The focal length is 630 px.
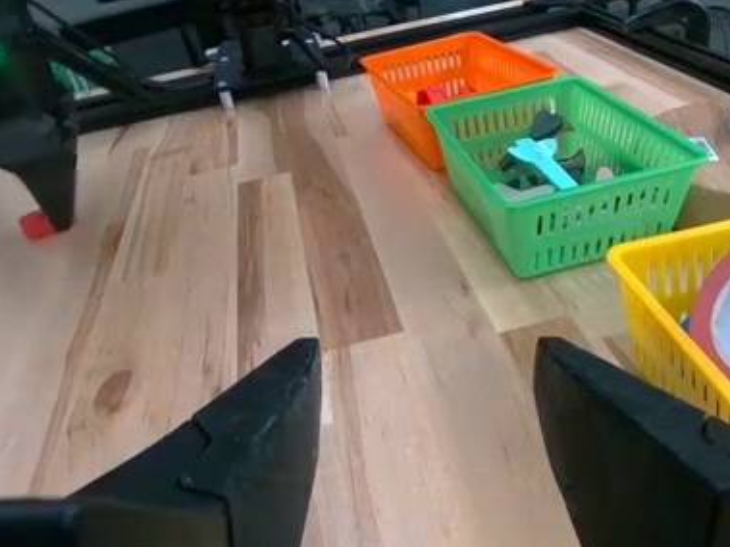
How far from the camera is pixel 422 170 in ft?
1.549

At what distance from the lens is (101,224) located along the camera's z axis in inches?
19.29

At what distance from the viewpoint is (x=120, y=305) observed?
0.393m

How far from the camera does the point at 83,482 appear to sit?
0.920ft

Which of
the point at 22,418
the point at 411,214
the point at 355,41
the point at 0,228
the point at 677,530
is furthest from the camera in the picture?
the point at 355,41

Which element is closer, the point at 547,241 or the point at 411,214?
the point at 547,241

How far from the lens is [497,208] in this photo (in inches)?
12.46

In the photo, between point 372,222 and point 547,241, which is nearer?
point 547,241

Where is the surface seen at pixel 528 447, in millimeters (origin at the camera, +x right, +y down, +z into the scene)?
(67, 71, 254)

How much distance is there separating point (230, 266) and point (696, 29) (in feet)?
1.713

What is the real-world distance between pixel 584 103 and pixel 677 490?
393mm

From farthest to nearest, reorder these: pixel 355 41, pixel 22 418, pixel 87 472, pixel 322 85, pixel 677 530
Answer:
pixel 355 41, pixel 322 85, pixel 22 418, pixel 87 472, pixel 677 530

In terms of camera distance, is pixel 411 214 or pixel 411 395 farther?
pixel 411 214

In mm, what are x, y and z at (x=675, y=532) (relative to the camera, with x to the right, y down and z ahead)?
(33, 27, 66)

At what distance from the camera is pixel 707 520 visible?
60 millimetres

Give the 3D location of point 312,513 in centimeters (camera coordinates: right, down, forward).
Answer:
(-2.0, 9.4, 24.7)

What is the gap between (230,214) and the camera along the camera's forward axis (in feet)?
1.531

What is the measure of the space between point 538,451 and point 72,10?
3.614 ft

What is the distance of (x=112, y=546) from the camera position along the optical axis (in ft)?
0.128

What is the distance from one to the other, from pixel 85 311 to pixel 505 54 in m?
0.379

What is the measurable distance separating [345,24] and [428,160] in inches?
125.07

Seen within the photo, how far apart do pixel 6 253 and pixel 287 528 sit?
474 millimetres

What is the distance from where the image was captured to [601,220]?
0.320 metres
